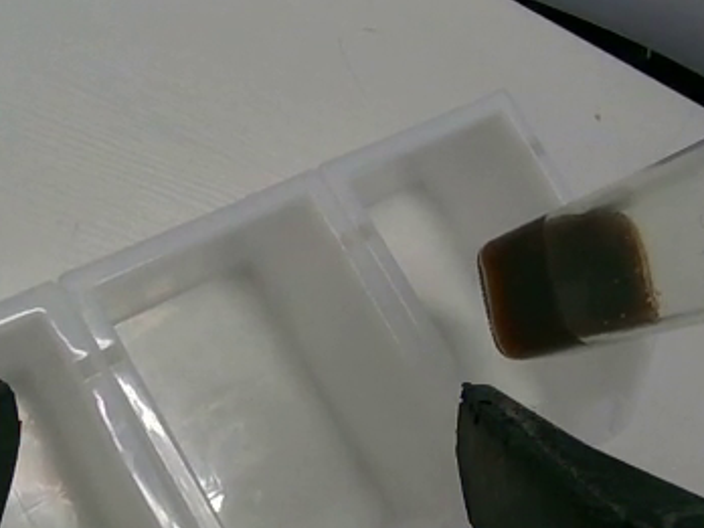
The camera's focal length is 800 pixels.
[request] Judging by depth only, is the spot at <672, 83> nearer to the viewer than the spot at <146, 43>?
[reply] no
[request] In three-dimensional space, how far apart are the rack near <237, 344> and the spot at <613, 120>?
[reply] approx 316 millimetres
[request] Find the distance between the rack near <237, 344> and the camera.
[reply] The depth is 378 millimetres.
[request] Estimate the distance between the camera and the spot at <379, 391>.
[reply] Looks like 347 millimetres.
